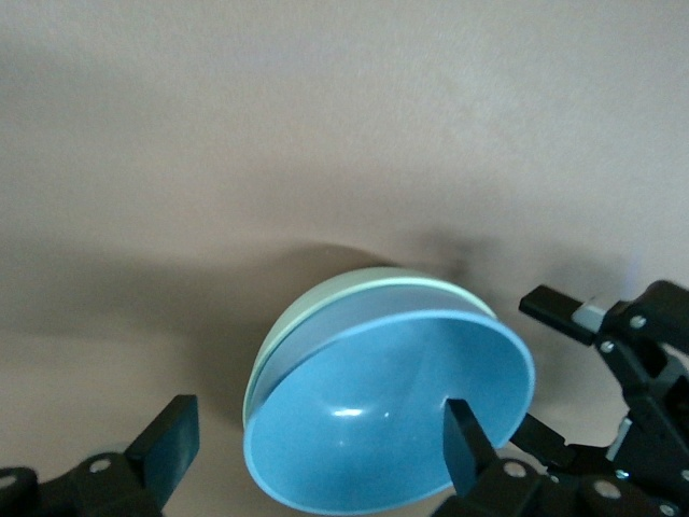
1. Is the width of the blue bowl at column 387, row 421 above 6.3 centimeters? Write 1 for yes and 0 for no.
1
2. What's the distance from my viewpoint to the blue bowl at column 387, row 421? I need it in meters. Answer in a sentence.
The z-distance from the camera to the blue bowl at column 387, row 421 is 0.250 meters.
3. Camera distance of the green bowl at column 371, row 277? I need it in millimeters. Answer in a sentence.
The range from the camera to the green bowl at column 371, row 277 is 190 millimeters.
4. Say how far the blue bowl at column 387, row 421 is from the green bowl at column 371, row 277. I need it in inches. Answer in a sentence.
In the real scene, the blue bowl at column 387, row 421 and the green bowl at column 371, row 277 are separated by 4.3 inches, point to point.
